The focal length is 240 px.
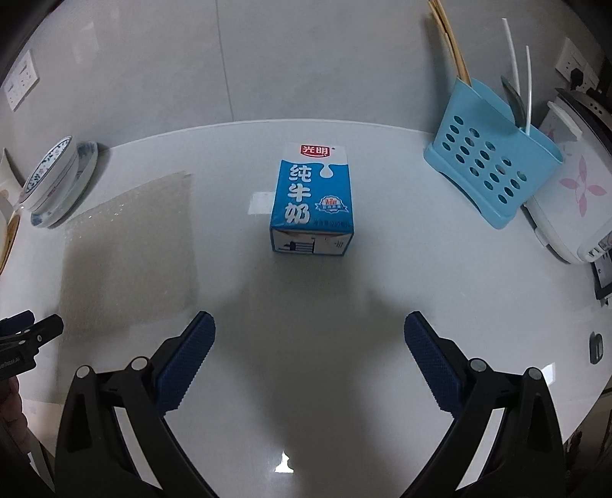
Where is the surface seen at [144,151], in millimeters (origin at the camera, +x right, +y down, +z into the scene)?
(-270, -158, 285)

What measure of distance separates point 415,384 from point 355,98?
0.350 m

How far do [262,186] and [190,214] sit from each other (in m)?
0.085

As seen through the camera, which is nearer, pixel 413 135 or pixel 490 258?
pixel 490 258

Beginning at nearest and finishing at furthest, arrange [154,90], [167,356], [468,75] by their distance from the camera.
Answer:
[167,356] < [468,75] < [154,90]

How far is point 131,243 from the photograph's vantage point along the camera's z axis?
0.683 feet

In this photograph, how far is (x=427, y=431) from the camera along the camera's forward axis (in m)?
0.138

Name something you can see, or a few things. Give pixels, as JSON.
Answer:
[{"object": "white rice cooker", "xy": [574, 195]}]

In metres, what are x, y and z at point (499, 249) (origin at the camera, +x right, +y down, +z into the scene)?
(0.235, 0.000, 0.228)

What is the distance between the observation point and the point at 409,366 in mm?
168

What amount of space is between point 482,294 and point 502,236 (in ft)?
0.340

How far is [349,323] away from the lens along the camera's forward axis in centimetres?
18.5

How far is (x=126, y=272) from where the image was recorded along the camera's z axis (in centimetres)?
19.2

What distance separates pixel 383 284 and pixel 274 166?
0.180m

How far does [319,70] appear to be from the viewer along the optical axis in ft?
0.800

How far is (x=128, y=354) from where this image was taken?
15.5cm

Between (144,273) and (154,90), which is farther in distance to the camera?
(154,90)

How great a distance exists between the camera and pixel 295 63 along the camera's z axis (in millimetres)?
234
